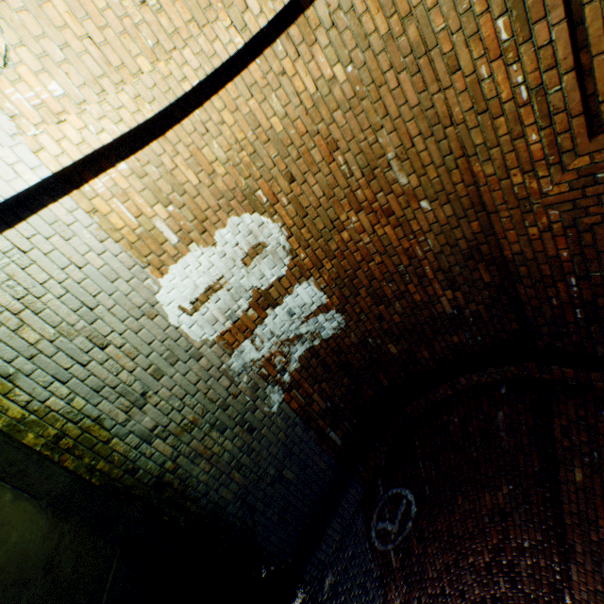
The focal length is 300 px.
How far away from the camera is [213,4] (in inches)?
104

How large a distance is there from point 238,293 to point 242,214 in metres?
0.86

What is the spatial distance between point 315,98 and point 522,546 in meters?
7.38

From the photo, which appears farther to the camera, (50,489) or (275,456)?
(275,456)

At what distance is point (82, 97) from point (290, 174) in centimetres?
190

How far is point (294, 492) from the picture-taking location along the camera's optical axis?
3.87 metres

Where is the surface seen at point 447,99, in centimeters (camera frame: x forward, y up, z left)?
(260, 175, -126)

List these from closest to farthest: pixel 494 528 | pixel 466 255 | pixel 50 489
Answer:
1. pixel 50 489
2. pixel 466 255
3. pixel 494 528

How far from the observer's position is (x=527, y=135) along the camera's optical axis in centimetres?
246

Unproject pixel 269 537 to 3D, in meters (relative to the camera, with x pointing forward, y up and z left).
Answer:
(3.64, -2.84, 0.39)

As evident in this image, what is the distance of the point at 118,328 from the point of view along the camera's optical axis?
274 centimetres

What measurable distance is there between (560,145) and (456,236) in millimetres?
1222

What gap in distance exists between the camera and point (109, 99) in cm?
247

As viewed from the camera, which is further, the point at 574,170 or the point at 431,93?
the point at 431,93

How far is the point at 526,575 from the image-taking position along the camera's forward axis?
203 inches

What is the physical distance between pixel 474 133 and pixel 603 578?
631 centimetres

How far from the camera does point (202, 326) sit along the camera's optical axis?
3178mm

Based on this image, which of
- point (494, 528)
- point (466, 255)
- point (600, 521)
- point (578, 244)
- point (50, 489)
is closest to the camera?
point (50, 489)

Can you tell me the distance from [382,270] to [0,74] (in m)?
3.88

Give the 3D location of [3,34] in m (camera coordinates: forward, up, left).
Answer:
(2.24, 1.98, 2.22)

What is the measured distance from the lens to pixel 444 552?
538 cm

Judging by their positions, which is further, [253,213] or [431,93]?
[253,213]

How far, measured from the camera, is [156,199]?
2.89 meters
